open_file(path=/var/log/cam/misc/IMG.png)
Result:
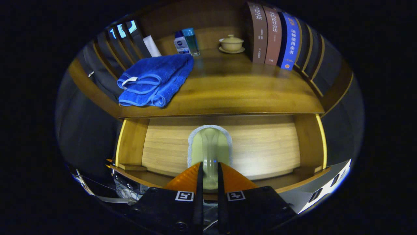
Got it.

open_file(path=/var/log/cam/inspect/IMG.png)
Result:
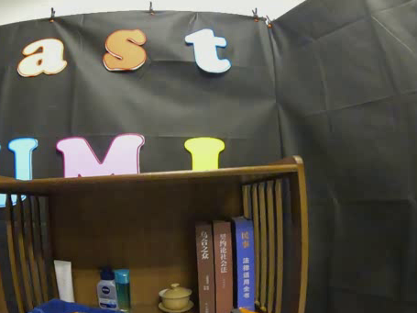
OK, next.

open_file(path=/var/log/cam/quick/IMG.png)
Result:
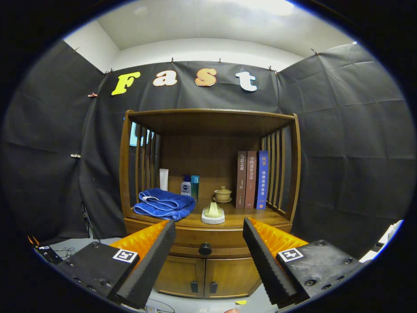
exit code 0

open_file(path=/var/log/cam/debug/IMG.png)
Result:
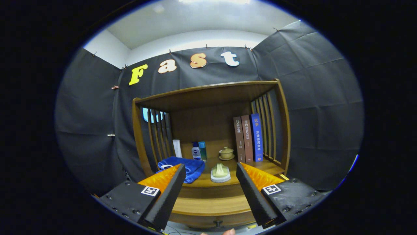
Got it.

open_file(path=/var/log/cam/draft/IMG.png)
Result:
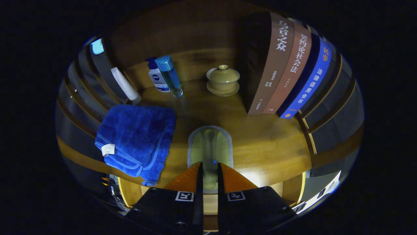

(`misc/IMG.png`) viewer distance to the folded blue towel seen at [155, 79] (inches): 7
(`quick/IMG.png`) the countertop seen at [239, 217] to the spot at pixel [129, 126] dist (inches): 20
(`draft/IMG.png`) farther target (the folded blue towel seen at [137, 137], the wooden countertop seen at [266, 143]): wooden countertop
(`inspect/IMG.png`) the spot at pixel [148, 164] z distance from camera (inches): 45
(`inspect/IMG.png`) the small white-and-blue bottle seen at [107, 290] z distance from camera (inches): 26
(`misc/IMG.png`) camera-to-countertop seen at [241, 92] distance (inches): 8
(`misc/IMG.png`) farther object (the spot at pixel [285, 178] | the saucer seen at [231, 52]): saucer seen at [231, 52]
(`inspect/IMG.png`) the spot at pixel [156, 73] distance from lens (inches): 50
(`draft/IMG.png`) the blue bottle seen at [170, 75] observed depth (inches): 8
